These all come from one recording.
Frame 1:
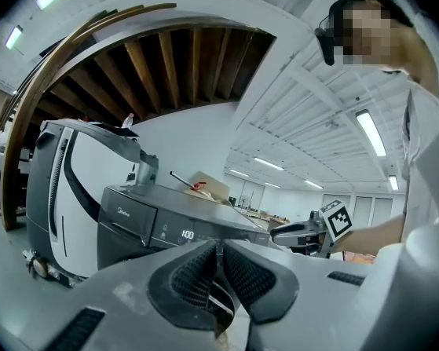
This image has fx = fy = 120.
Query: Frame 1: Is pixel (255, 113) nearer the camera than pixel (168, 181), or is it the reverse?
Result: pixel (168, 181)
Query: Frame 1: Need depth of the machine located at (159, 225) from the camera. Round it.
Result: 30 cm
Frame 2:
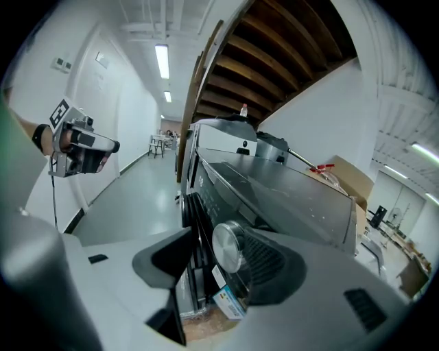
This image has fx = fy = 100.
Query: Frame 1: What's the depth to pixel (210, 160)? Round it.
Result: 187 cm
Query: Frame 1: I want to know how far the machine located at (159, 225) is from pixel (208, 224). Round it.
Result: 14 cm
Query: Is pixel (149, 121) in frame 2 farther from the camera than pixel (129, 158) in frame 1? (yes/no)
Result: yes
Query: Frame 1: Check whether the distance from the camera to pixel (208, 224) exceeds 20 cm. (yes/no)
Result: yes
